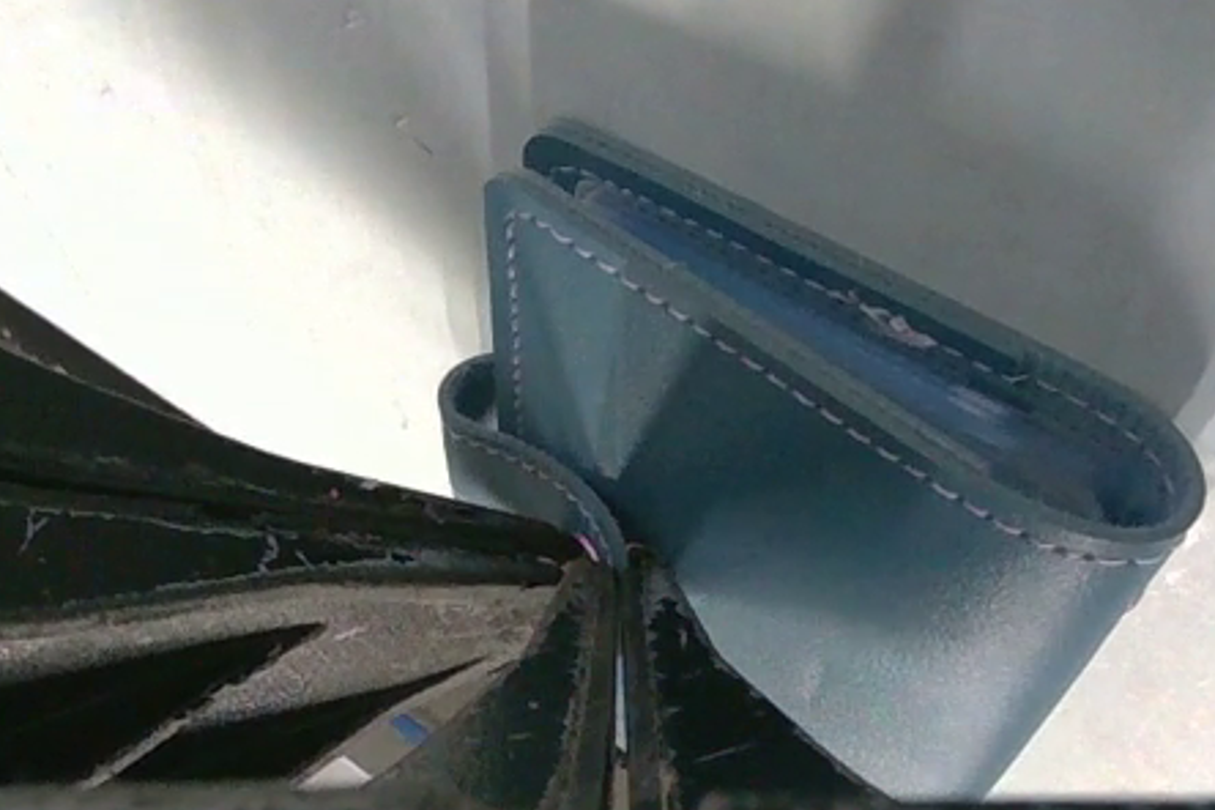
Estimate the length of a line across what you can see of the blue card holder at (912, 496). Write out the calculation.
Real span ≈ 7.4 cm
Opposite edges: (487, 226), (1094, 652)
Span in the image = sqrt((1094 - 487)^2 + (652 - 226)^2) = 742 px
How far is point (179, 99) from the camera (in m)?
0.175
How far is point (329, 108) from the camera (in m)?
0.153
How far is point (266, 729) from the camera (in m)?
0.148
